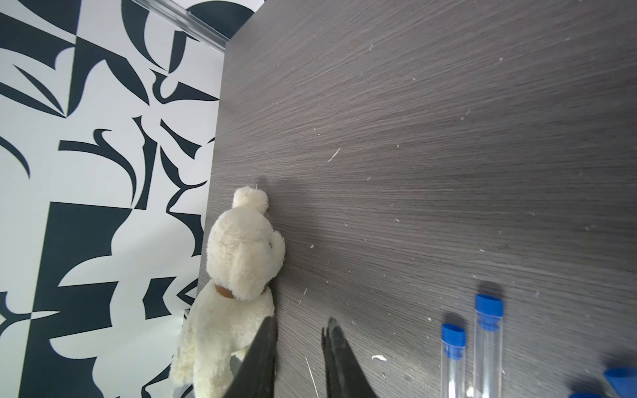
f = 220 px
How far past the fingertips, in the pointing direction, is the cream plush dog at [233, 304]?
14.0 cm

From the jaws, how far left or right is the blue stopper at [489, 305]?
right 12.6 cm

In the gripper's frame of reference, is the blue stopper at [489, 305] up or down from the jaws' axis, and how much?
down 4.1 cm

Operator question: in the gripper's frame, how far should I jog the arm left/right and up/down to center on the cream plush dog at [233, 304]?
left 9.8 cm, then down 15.4 cm

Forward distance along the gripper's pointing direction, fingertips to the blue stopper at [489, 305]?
4.6 cm

